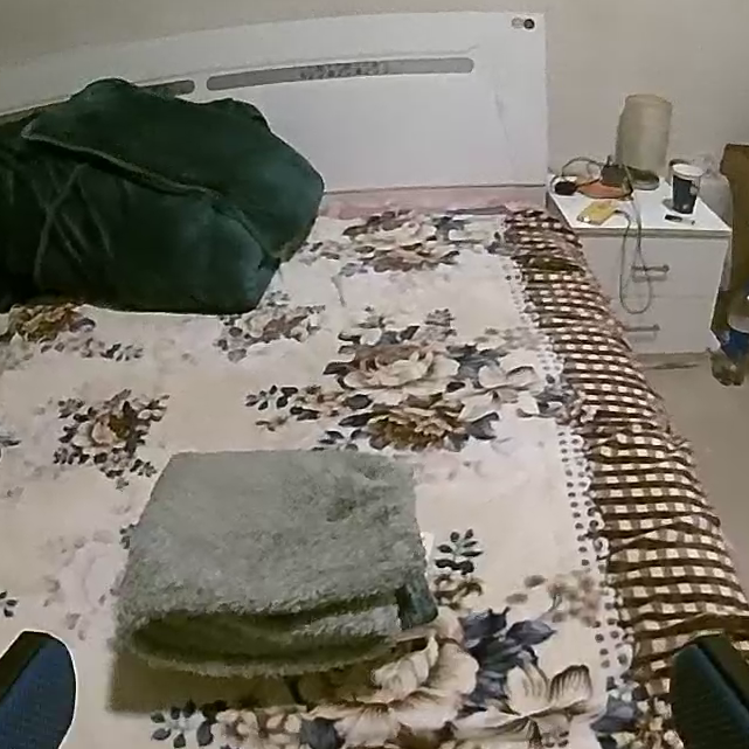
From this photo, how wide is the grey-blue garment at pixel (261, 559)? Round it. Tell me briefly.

That'd be about 28 centimeters.

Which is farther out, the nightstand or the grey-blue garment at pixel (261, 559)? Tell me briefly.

I think the nightstand.

